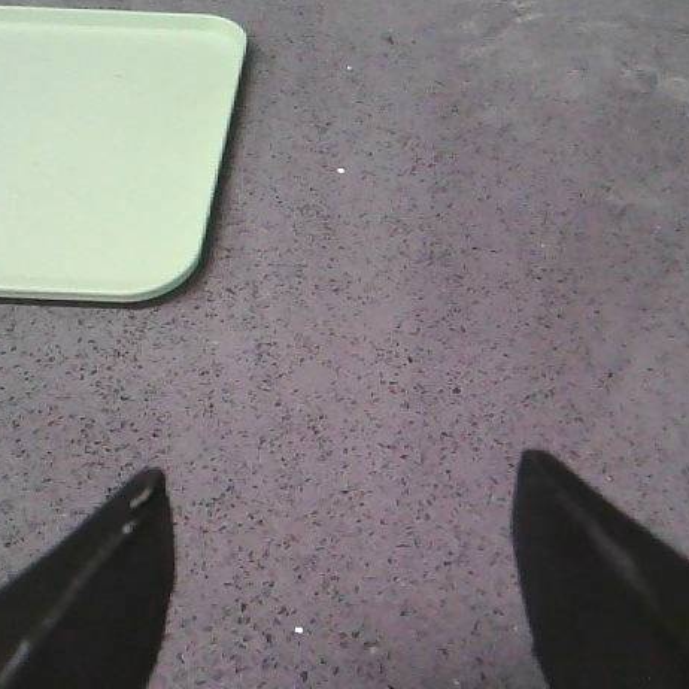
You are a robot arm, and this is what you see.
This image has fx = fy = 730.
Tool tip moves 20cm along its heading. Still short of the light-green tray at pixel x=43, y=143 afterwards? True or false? true
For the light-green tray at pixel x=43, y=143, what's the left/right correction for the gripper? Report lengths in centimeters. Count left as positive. 18.2
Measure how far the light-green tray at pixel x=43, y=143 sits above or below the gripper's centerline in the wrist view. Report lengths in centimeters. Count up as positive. 1.0
